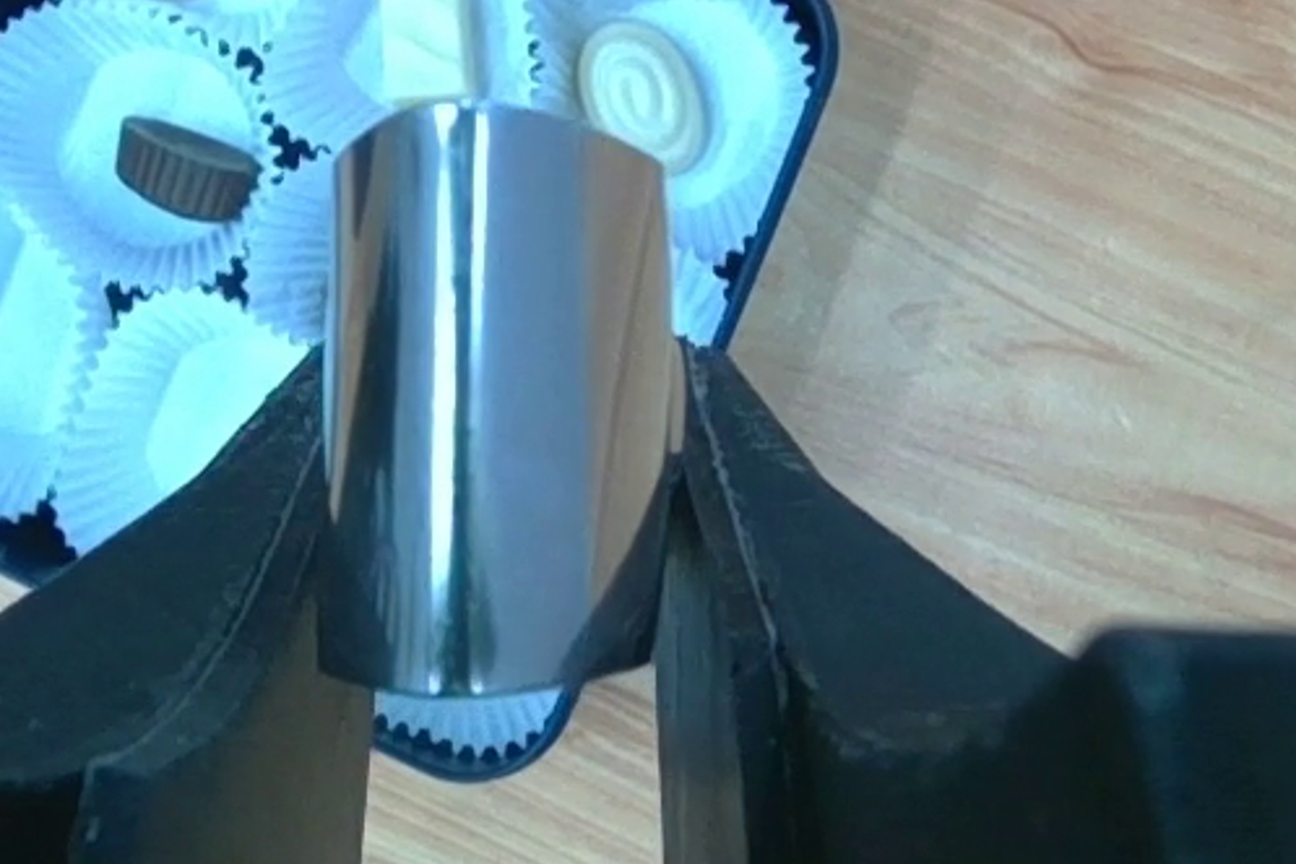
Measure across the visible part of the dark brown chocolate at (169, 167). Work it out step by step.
Actual size ≈ 3.4 cm
Edge pixels: (117, 146), (247, 198)
Size in pixels = √((247 − 117)² + (198 − 146)²) = 140 px
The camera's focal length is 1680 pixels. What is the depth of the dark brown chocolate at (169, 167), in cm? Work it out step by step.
Distance from the camera = focal length × actual size ÷ size in pixels = 1680 × 3.4 ÷ 140 = 40.8 cm
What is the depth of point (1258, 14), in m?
0.384
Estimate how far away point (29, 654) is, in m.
0.080
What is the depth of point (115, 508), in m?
0.382
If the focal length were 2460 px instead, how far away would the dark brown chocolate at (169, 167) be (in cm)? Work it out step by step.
Distance from the camera = focal length × actual size ÷ size in pixels = 2460 × 3.4 ÷ 140 = 59.7 cm
